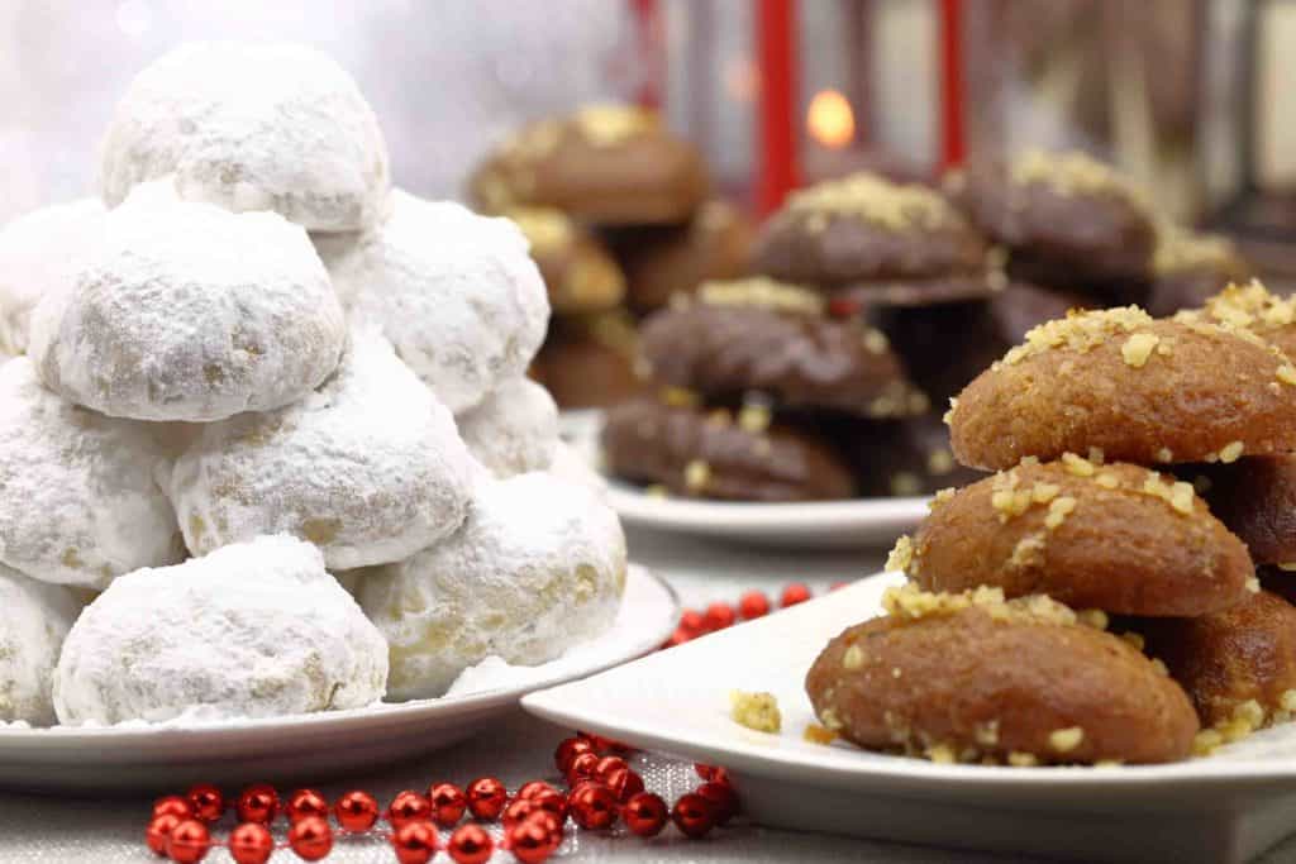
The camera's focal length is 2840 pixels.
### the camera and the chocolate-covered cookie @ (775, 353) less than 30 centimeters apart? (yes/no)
No.

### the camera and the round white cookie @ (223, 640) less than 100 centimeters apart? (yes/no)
Yes.

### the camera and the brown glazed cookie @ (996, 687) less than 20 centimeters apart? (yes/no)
No.

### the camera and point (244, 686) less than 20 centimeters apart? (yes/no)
No.

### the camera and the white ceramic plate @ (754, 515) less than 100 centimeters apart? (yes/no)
Yes.

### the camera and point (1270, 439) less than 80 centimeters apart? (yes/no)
Yes.

